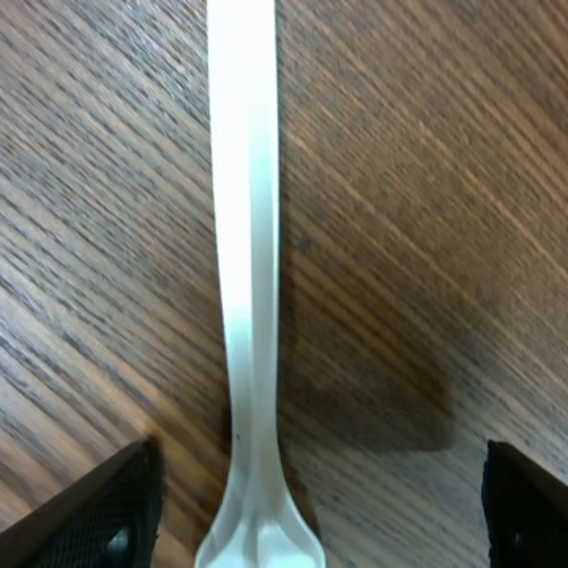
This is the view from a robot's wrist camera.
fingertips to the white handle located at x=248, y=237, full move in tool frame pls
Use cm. 1.3 centimeters to the left, 4.0 centimeters up and 1.5 centimeters forward
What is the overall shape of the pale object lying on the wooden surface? Long and narrow, flaring at one end
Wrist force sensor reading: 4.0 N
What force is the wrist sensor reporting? The wrist force sensor is reporting 4.0 N.
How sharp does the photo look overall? The photo looks somewhat soft and blurry, with little fine detail.
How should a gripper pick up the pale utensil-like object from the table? Close the fingers gently across its narrow shaft, keeping them from scraping the tabletop.
